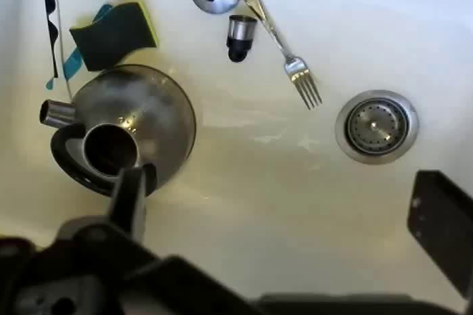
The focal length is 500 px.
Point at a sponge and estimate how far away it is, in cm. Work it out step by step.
Location: (120, 33)
Edge pixels: (79, 52), (148, 21)
Apparent span = sqrt((148 - 79)**2 + (52 - 21)**2) = 76 px
Real span ~ 11.4 cm
Depth = focal length * real span / apparent span = 500 * 11.4 / 76 = 75.0 cm
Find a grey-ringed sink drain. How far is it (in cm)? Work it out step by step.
Location: (378, 121)
Edge pixels: (377, 90), (377, 163)
Apparent span = 163 - 90 = 73 px
Real span ~ 11.0 cm
Depth = focal length * real span / apparent span = 500 * 11.0 / 73 = 75.3 cm
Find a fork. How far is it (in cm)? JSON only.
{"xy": [297, 70], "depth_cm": 69.2}
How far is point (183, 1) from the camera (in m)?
0.698
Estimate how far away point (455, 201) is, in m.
0.135
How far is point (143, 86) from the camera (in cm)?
70.1
